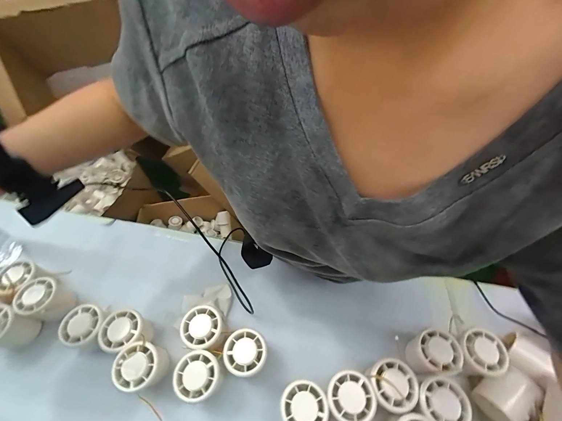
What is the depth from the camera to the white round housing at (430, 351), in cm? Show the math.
Edge pixels: (404, 352), (462, 352)
True size across the line of sight ≈ 8.1 cm
Size in pixels = 462 - 404 = 58 px
Focal length ≈ 260 px
Distance from the camera = focal length · true size / size in pixels = 260 · 8.1 / 58 = 36.3 cm
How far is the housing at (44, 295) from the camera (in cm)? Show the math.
Edge pixels: (12, 300), (77, 299)
True size across the line of sight ≈ 10.1 cm
Size in pixels = √((77 - 12)² + (300 - 299)²) = 65 px
Distance from the camera = focal length · true size / size in pixels = 260 · 10.1 / 65 = 40.4 cm
